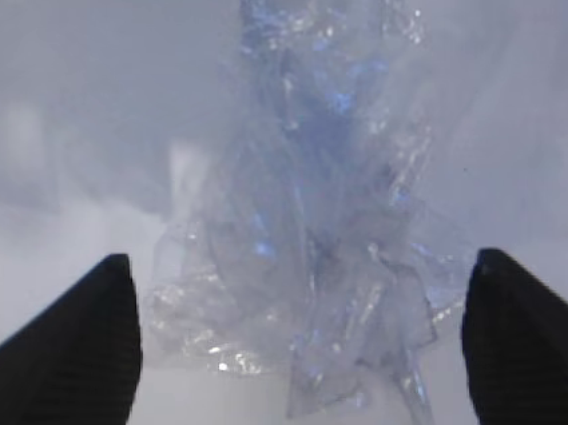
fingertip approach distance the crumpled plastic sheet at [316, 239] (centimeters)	3
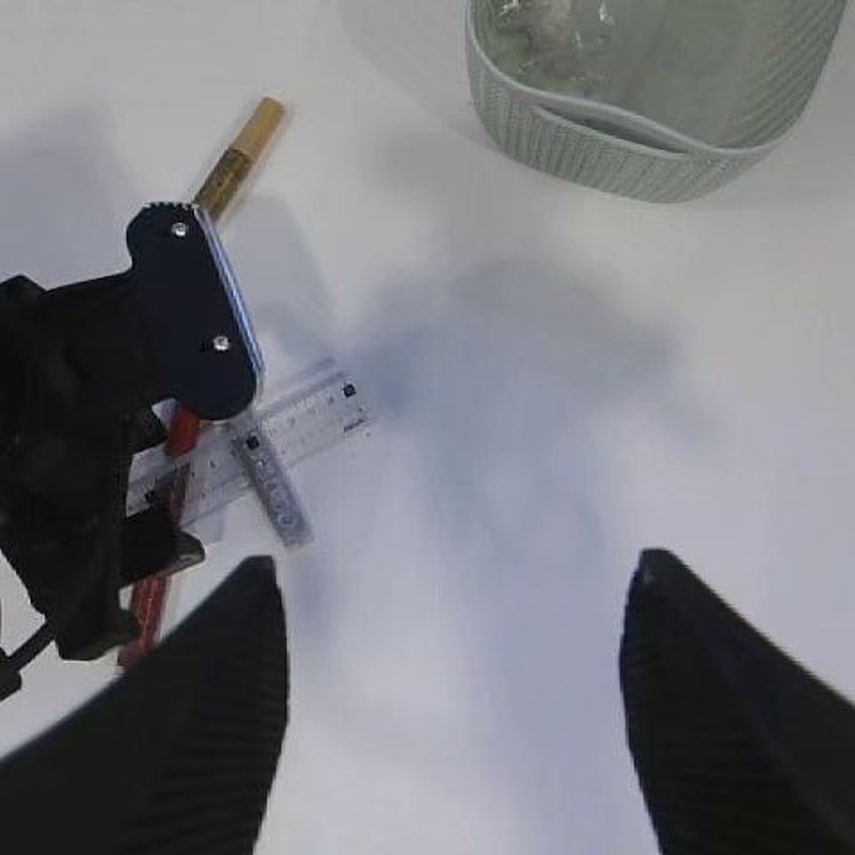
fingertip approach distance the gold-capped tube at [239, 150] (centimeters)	34
